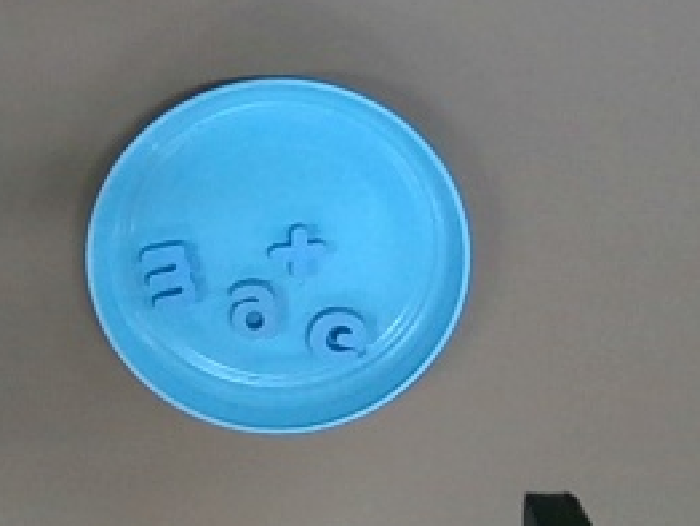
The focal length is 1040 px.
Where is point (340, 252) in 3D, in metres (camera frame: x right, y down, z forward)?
(-0.006, -0.007, 0.555)

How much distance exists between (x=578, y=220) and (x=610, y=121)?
0.056 m

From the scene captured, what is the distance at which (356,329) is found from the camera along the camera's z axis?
0.570 metres

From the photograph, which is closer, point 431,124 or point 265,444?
point 431,124

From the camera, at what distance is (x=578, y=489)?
632 millimetres

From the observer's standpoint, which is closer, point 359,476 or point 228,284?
point 228,284

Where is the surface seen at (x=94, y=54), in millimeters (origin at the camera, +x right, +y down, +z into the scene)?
(-129, -105, 509)

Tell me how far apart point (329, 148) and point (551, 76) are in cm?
12.0

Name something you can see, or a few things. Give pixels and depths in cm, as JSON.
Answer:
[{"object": "blue plate", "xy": [362, 164], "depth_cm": 53.6}]

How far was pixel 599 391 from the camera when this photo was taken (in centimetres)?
60.5

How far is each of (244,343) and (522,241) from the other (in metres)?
0.160

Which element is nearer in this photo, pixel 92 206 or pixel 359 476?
pixel 92 206

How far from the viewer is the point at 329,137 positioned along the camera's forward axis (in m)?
0.528

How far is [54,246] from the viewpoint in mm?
548

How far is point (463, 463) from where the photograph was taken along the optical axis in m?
0.619

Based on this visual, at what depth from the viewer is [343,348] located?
57.5 centimetres

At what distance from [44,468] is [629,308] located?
342 mm

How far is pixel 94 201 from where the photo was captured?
0.539 metres
